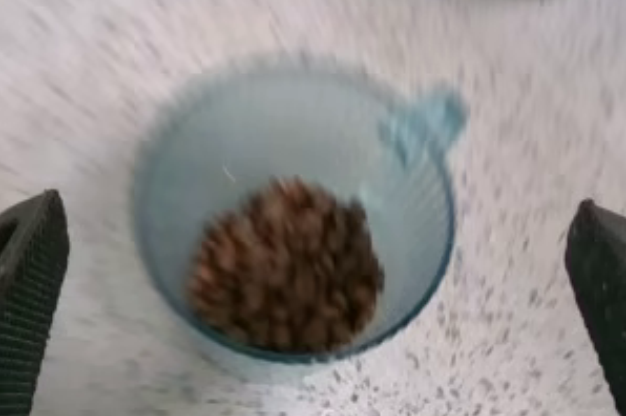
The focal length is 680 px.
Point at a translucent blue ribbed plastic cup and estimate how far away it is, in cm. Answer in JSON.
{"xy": [290, 116], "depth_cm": 21.1}
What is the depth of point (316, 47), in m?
0.311
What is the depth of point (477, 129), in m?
0.304
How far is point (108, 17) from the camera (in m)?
0.309
